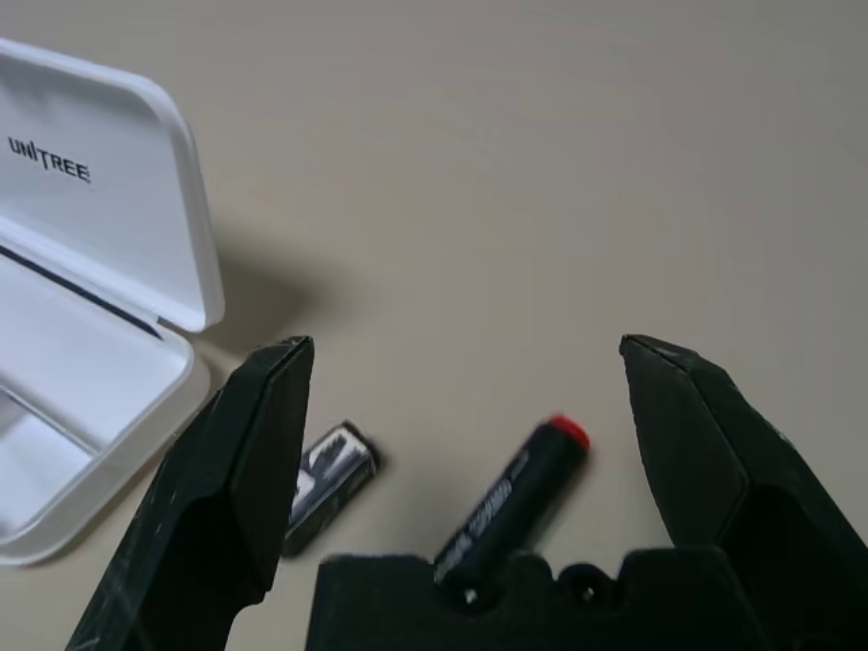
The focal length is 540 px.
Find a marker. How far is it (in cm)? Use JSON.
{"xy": [549, 457], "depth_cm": 16.6}
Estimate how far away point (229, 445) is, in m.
0.08
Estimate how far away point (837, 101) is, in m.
0.31
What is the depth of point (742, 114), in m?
0.30
